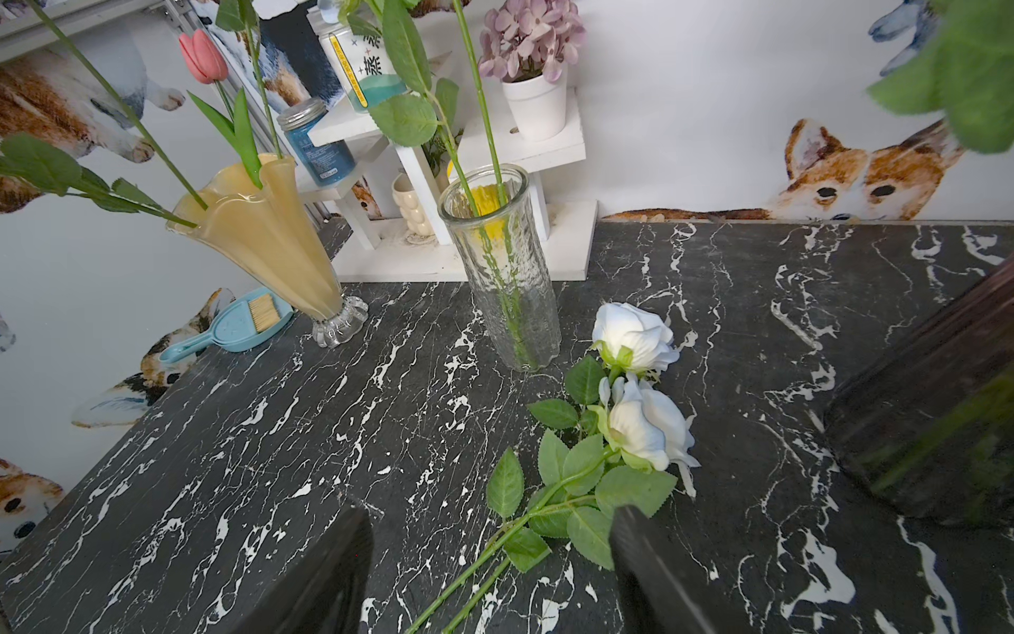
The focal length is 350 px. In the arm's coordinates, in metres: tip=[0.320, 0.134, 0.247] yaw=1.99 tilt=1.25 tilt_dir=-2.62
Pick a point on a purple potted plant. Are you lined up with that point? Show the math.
Purple potted plant: pixel (533, 34)
Where the gripper would land if it went straight down: (584, 631)
Offset right in the picture ≈ 0.042 m (measured in the arm's xy plane; from this camera angle, the point appears left of the landing spot)
Offset up in the picture ≈ 0.358 m
Picture right, in the arm's axes = (cos(yaw), sin(yaw)) = (cos(1.99), sin(1.99)) = (-0.407, 0.913)
Picture up, in the arm's axes = (-sin(yaw), cos(yaw)) = (-0.913, -0.407)
Move = offset right × picture right + offset up × picture up = 0.042 × (-0.407, 0.913) + 0.358 × (-0.913, -0.407) = (-0.344, -0.107) m
Goal = tip + move = (0.320, 0.134) + (-0.344, -0.107) = (-0.024, 0.027) m
Length of the move = √((-0.344)² + (-0.107)²) = 0.360 m
Lined up (within 0.02 m)? 0.360 ≥ 0.02, so no
